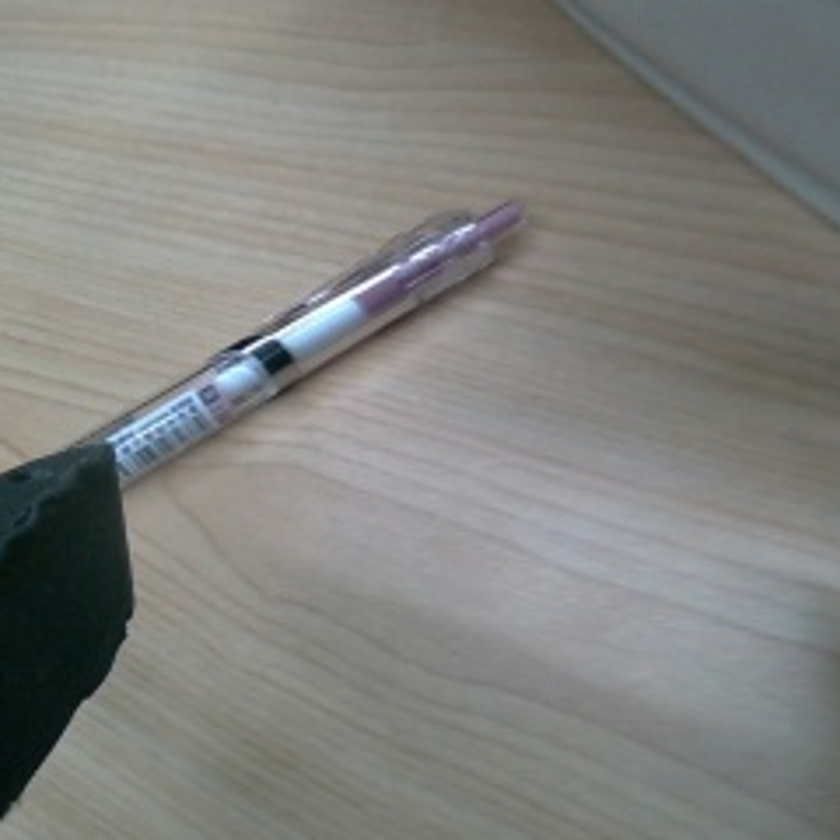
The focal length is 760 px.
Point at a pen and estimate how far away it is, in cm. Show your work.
Location: (309, 330)
Endpoints: (294, 309), (328, 366)
Apparent size = √((328 - 294)² + (366 - 309)²) = 66 px
Real size ≈ 1.2 cm
Distance = focal length · real size / apparent size = 760 · 1.2 / 66 = 13.8 cm
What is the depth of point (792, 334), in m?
0.129
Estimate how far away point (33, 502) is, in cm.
7.0
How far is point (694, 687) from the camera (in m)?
0.102
